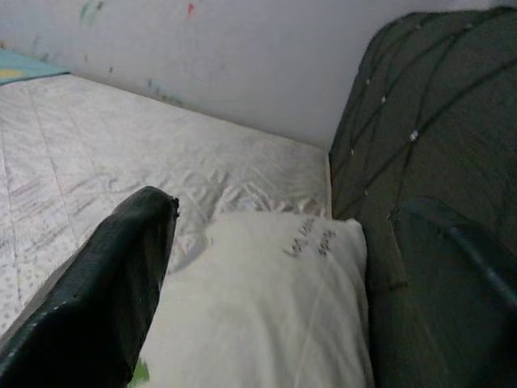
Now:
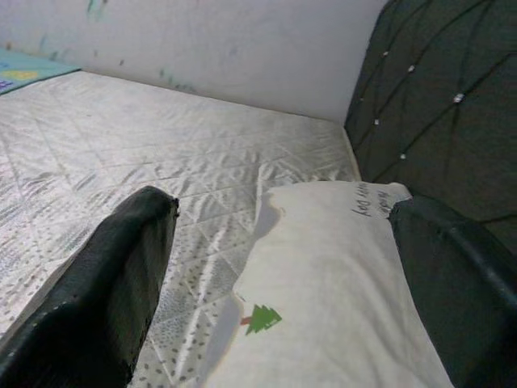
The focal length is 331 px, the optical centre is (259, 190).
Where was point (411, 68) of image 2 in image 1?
[383, 99]
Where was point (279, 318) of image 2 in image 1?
[147, 378]
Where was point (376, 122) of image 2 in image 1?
[352, 152]
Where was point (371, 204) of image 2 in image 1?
[309, 244]
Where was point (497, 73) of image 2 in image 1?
[447, 114]
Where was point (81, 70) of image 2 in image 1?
[70, 74]
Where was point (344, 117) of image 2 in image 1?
[330, 143]
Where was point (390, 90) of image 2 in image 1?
[365, 121]
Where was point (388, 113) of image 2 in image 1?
[360, 144]
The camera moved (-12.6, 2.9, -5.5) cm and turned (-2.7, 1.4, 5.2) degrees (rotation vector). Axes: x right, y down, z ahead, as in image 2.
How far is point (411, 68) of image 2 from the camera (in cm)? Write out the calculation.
Same point in image 1: (383, 99)
Lens distortion: small
With the camera's turn undone = (383, 99) rotated by (2.7, -1.4, -5.2) degrees = (366, 72)
Parallax in x = 366 - 411 = -45 px
Pixels from centre = 366 - 259 = 107 px
Depth = (focal length * move right - pixels from centre * move ahead) / parallax = (331 * (-12.6) - 107 * (-5.5)) / (-45) = (-4170.6 - (-588.5)) / (-45) = -3582.1 / (-45) = 79.6 cm
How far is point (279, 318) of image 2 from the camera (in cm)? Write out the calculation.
Same point in image 1: (147, 378)
Lens distortion: small
With the camera's turn undone = (147, 378) rotated by (2.7, -1.4, -5.2) degrees = (158, 369)
Parallax in x = 158 - 279 = -121 px
Pixels from centre = 158 - 259 = -101 px
Depth = (focal length * move right - pixels from centre * move ahead) / parallax = (331 * (-12.6) - (-101) * (-5.5)) / (-121) = (-4170.6 - 555.5) / (-121) = -4726.1 / (-121) = 39.1 cm
